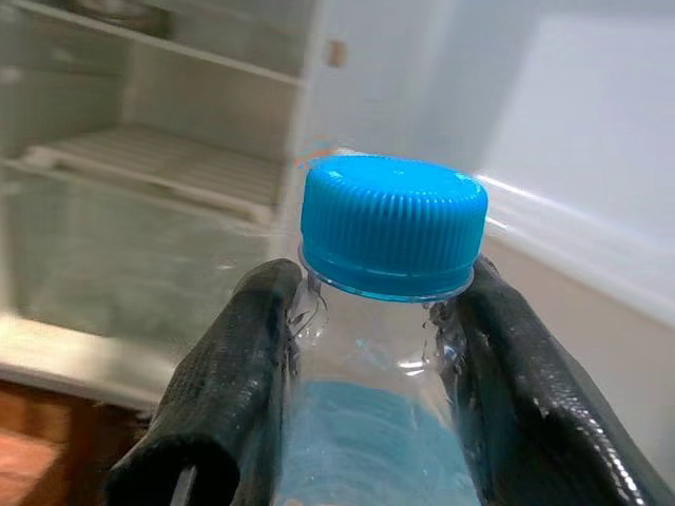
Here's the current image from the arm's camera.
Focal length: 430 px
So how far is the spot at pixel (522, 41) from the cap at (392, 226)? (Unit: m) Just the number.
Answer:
0.231
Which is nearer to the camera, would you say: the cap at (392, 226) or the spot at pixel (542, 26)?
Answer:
cap at (392, 226)
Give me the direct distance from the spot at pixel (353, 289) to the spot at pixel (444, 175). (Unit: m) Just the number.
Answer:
0.027
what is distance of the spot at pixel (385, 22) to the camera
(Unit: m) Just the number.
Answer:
0.253
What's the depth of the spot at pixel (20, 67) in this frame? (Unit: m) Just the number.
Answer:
0.486
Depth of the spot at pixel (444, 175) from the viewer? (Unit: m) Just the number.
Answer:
0.077
